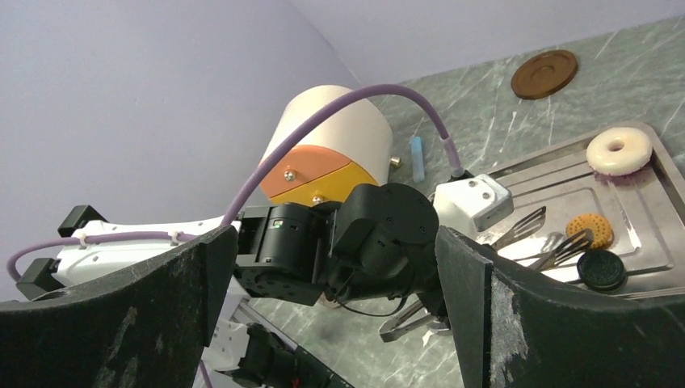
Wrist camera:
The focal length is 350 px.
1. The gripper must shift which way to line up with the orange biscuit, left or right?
Right.
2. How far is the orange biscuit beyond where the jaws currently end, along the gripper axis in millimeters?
175 mm.
